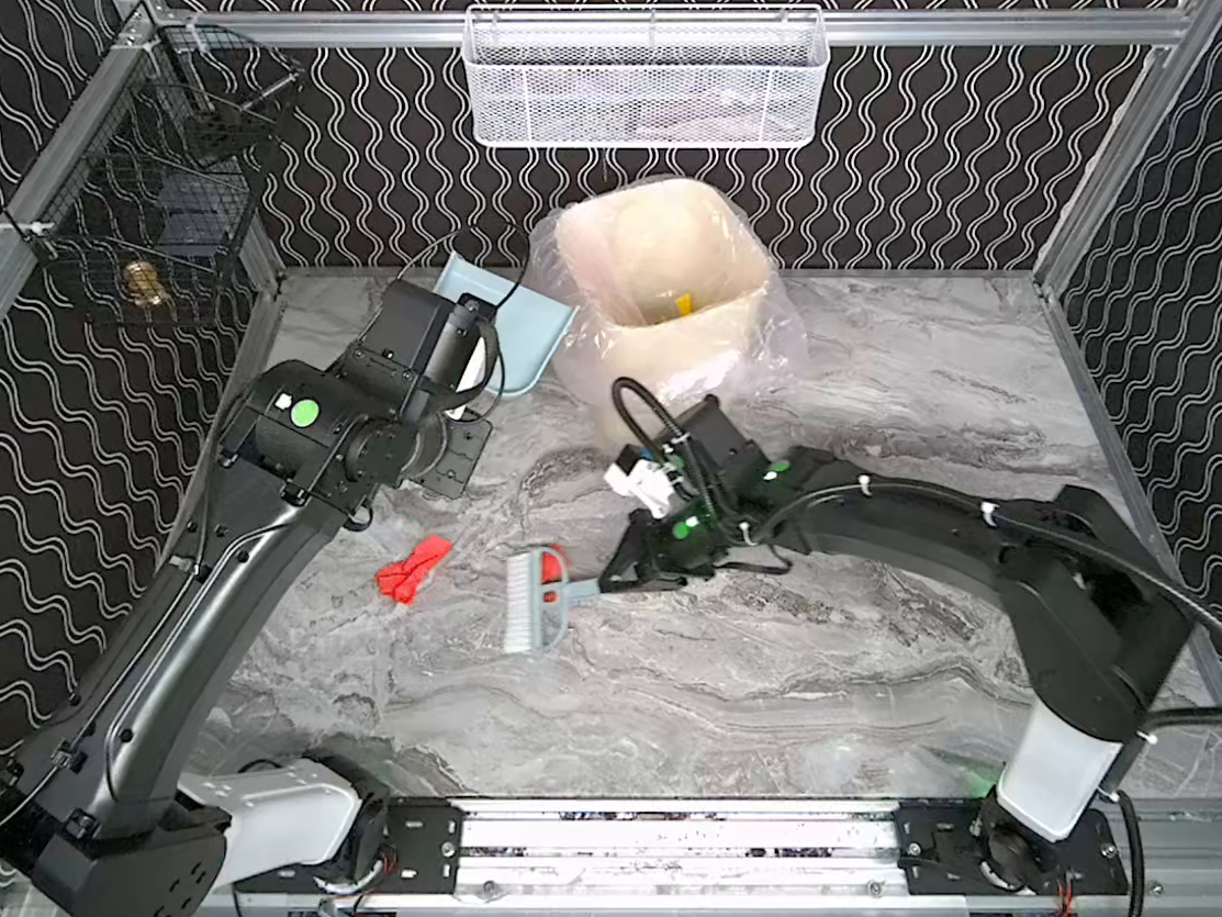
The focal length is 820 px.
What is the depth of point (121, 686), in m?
0.395
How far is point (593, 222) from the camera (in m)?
0.934
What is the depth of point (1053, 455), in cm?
103.9
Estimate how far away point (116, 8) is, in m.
0.911
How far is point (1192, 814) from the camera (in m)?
0.794
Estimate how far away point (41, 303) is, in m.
0.781
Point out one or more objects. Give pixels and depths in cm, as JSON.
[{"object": "brass object in basket", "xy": [144, 281], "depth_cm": 83.2}, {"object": "black wire side basket", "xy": [157, 203], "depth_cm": 93.2}]
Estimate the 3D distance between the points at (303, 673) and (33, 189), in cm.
54.0
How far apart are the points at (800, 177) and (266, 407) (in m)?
0.880
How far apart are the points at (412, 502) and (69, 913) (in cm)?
64.1
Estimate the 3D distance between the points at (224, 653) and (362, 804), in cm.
30.4
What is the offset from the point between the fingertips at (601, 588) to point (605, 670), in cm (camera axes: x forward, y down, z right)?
3.4, 9.7, 0.4
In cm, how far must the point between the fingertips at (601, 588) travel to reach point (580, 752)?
16.3
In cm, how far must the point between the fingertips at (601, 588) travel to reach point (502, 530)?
18.6
